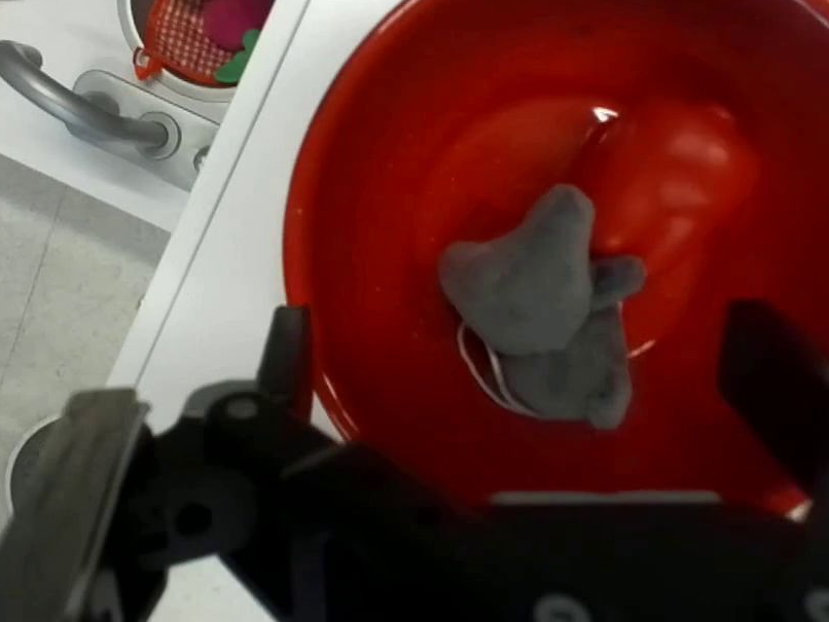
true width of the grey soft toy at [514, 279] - 0.041 meters.
